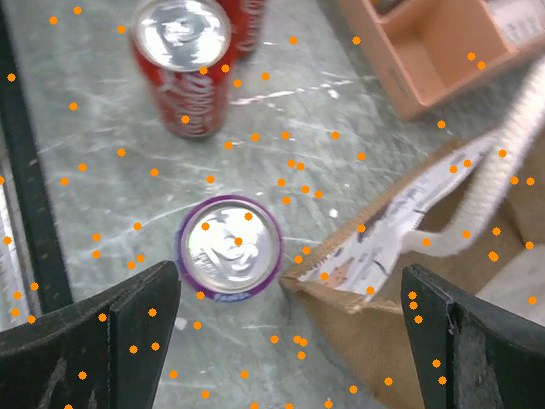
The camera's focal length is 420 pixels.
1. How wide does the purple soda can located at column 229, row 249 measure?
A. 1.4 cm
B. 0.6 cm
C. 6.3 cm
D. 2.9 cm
C
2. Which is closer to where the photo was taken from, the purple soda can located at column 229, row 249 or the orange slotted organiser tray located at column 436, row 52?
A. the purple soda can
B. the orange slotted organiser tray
A
